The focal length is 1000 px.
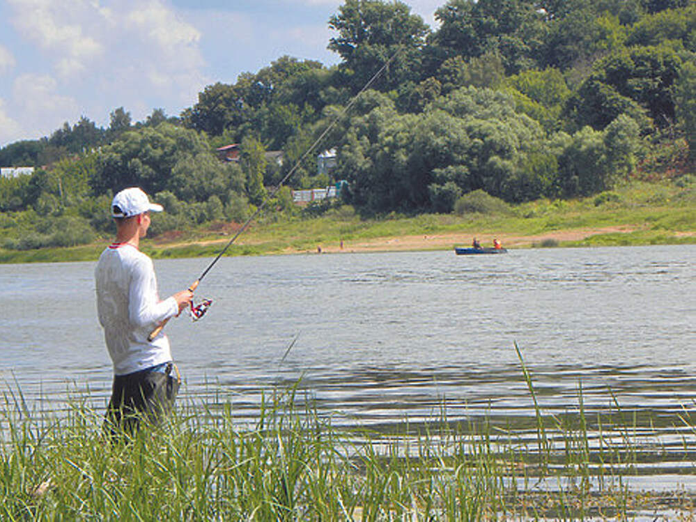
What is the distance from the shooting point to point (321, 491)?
4.82m

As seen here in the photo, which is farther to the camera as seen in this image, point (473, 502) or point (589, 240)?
point (589, 240)

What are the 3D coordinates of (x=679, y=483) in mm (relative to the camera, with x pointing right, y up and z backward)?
(2128, -1426, -6391)

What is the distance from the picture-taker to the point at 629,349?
14962 millimetres

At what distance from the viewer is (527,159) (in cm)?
6225

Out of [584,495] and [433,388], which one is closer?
[584,495]

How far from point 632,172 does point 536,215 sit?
7278mm

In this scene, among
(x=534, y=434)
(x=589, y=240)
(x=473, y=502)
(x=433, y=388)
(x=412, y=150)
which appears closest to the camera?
(x=473, y=502)

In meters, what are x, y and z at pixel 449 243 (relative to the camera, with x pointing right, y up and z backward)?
(5.60, 0.97, -55.25)

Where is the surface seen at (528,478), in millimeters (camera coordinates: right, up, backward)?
(1149, -1384, -6344)

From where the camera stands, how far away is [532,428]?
8.52 metres

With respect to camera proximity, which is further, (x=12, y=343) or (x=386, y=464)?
(x=12, y=343)

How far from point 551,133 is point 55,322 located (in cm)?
4944

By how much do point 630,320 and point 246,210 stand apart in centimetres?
5869

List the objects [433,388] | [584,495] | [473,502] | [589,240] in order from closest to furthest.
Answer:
[473,502] → [584,495] → [433,388] → [589,240]

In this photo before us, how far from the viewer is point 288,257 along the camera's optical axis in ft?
193

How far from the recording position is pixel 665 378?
37.9 feet

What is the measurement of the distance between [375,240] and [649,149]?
18.4 metres

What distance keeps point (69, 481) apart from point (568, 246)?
46.4 meters

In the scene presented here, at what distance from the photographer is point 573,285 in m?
28.8

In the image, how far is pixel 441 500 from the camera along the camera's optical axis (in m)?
5.23

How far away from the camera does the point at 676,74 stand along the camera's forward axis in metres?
64.4

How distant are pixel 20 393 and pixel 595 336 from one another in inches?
485
